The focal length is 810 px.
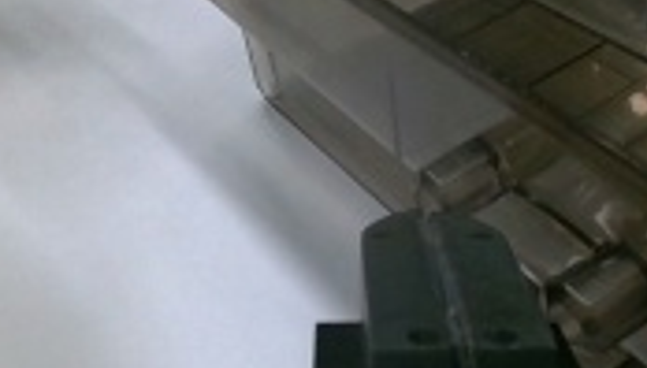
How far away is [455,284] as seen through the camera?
8.3cm

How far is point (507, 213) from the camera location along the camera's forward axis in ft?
0.333

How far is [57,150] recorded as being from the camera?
0.720ft

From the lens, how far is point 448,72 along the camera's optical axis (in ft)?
0.327

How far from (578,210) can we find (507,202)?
0.042 feet

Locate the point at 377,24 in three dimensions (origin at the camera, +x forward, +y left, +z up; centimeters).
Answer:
(11.4, -0.8, 2.2)

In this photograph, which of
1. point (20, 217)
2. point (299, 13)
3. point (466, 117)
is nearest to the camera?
point (466, 117)

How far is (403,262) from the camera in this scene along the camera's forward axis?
91 mm

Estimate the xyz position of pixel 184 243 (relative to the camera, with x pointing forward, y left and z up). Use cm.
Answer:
(18.7, 3.2, -1.4)

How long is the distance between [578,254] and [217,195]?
118mm

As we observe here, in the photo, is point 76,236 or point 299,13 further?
point 76,236

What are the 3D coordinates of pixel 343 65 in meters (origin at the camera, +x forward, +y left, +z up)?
(0.135, -0.004, 0.020)

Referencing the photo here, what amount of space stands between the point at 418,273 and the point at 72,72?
184 millimetres

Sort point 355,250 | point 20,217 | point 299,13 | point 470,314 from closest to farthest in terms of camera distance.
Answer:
point 470,314 < point 299,13 < point 355,250 < point 20,217

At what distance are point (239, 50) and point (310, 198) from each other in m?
0.068

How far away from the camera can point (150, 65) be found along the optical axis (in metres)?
0.241

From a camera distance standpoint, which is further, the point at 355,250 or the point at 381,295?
the point at 355,250

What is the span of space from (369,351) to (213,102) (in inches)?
6.09

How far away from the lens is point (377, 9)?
0.366 feet

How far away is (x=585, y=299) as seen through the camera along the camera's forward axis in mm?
81

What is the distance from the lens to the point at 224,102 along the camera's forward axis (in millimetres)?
221

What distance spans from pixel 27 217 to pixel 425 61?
133 millimetres
